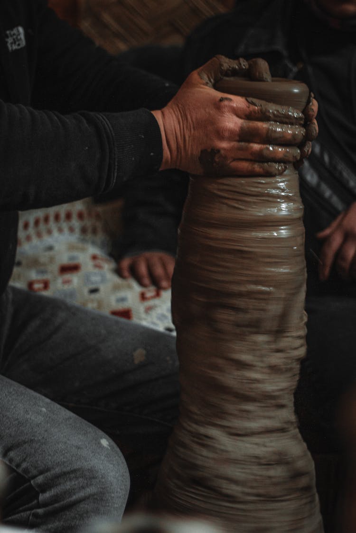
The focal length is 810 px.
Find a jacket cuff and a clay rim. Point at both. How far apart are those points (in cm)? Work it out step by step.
Jacket cuff: at (135, 144), depth ≈ 99.9 cm
Clay rim: at (267, 90), depth ≈ 99.8 cm
Difference across the image ≈ 17.5 cm
Depth difference = 99.9 - 99.8 = 0.1 cm
Straight-line distance = sqrt(difference across the image^2 + depth difference^2) = sqrt(17.5^2 + 0.1^2) = 17.5 cm
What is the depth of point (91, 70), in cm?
128.7
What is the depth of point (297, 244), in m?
1.040
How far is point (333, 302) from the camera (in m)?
1.375
